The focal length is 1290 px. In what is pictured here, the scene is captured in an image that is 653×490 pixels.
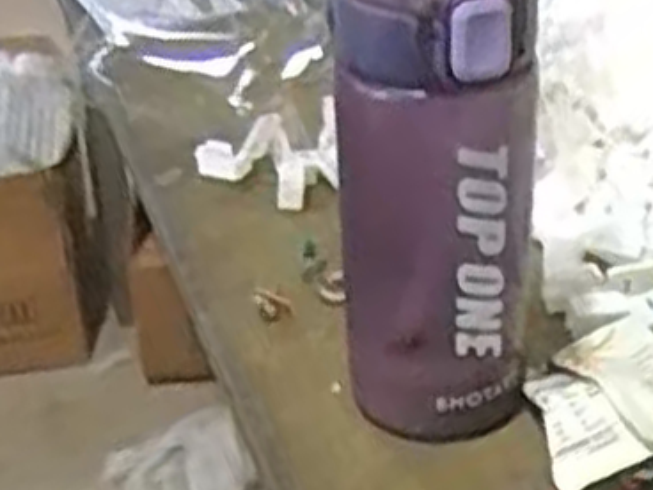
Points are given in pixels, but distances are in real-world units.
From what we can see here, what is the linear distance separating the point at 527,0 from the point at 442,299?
113 millimetres

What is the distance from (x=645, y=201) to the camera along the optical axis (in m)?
0.61

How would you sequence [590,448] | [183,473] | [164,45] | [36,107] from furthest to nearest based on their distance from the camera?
[36,107] → [183,473] → [164,45] → [590,448]

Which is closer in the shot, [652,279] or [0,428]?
[652,279]

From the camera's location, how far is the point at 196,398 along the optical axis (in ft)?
5.29

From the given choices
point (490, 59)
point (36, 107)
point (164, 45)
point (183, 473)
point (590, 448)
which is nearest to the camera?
point (490, 59)

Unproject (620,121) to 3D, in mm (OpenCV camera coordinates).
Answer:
(150, -63, 654)

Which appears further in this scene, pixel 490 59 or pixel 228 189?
pixel 228 189

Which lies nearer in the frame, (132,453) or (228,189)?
(228,189)

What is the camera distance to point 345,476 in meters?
0.49

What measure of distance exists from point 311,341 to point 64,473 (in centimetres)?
102.4

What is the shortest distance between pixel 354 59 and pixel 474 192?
0.200 feet

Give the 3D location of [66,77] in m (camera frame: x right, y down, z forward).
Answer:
(-0.338, -0.218, 1.749)

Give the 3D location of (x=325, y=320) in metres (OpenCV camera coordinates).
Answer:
(0.000, 0.034, 0.580)

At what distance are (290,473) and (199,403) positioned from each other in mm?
1120

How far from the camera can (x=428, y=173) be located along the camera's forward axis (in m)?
0.45

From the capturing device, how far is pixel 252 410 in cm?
52.4

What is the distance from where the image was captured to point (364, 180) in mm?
479

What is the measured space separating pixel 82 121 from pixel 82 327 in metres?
0.28

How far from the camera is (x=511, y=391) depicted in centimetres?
50.7

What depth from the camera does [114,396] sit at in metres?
1.61

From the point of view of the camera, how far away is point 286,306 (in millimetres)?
578

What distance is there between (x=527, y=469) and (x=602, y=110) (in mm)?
252
